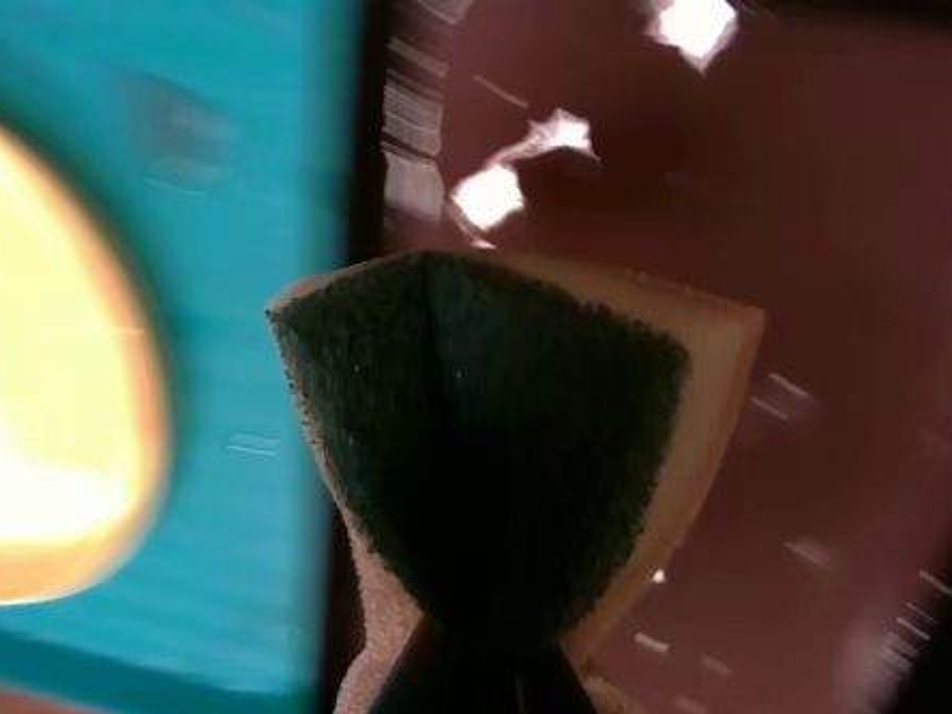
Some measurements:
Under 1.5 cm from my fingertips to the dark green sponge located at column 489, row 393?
No.
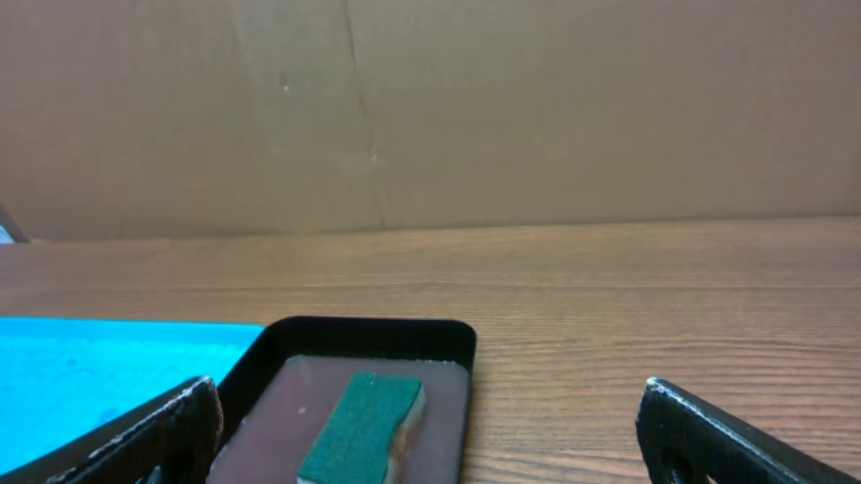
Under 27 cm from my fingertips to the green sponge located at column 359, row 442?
Yes.
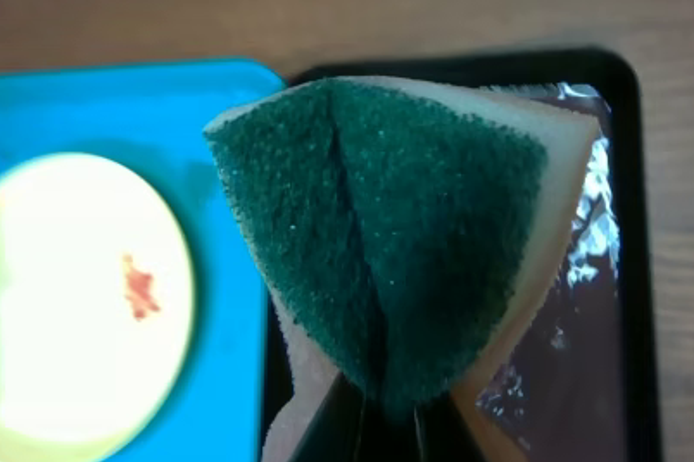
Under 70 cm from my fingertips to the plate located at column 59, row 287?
Yes.
